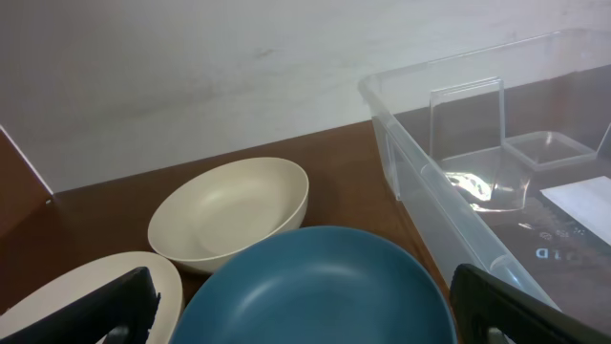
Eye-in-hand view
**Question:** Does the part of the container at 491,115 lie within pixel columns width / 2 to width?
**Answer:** Yes

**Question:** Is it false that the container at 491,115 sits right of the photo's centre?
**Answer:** No

